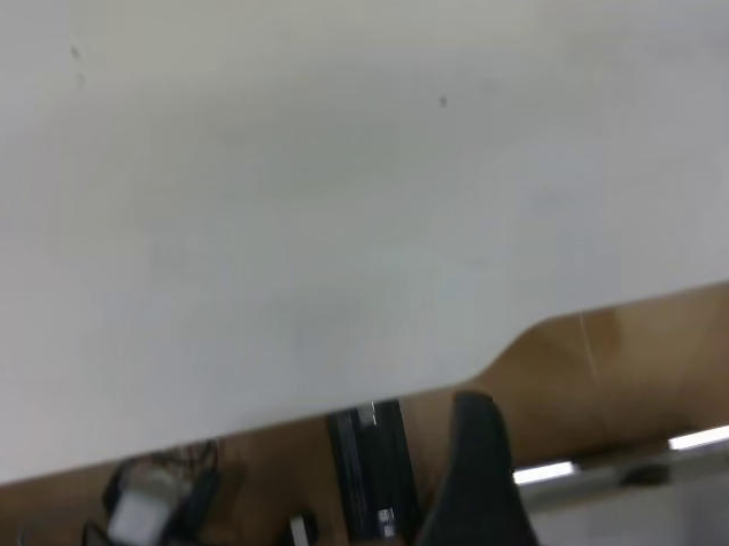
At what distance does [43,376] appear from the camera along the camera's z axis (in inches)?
15.22

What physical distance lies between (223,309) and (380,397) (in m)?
0.101

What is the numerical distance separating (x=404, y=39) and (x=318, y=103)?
0.064m

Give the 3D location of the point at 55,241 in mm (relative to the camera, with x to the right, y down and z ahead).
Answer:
(-172, -18, 397)

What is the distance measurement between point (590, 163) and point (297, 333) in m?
0.195

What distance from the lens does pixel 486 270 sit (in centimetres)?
40.0

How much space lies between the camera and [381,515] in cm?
113.5

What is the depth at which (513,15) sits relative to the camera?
41.9cm

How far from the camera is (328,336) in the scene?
0.393 meters

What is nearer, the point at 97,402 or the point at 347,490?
the point at 97,402

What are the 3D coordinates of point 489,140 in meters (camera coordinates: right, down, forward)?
(0.073, -0.077, 0.409)

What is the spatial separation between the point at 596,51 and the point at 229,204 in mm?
233

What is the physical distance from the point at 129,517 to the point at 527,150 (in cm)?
86.5

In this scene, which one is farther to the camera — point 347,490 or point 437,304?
point 347,490

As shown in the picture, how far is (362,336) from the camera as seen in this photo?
15.49 inches

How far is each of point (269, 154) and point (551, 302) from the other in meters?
0.182

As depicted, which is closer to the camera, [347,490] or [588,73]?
[588,73]

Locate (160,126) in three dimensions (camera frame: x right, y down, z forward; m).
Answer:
(-0.116, -0.084, 0.406)

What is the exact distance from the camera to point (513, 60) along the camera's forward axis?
416 mm

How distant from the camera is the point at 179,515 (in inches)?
42.99

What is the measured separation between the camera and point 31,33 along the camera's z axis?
411 millimetres
